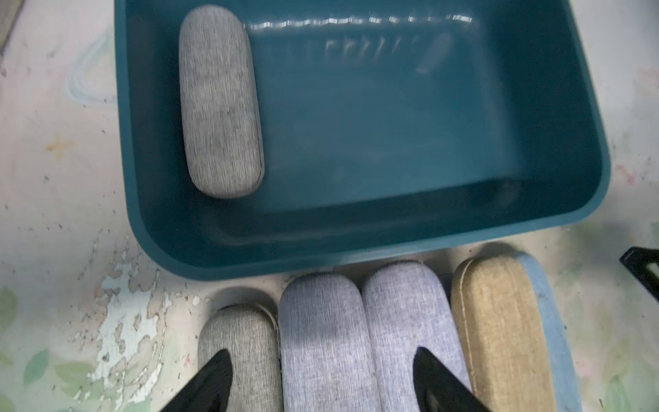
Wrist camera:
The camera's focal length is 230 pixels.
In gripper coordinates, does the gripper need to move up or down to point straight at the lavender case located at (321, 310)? down
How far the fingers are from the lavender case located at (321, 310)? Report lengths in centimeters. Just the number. 5.9
